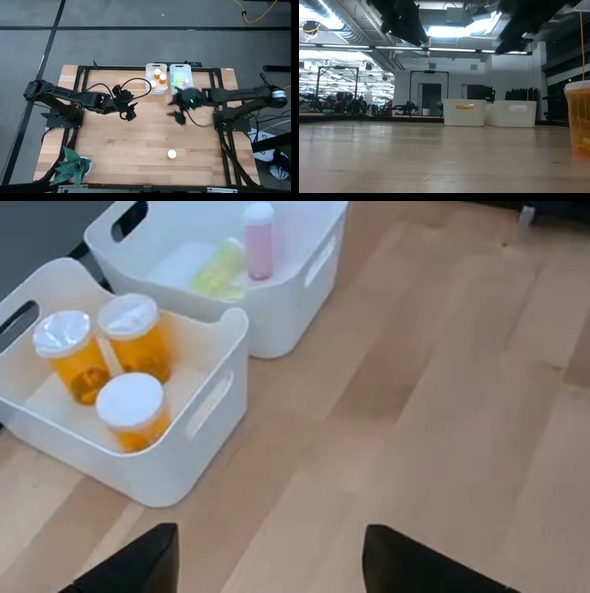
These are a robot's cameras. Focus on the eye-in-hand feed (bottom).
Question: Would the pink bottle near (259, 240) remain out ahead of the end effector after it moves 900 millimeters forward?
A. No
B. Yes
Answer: A

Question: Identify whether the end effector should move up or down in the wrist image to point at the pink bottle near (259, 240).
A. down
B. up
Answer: B

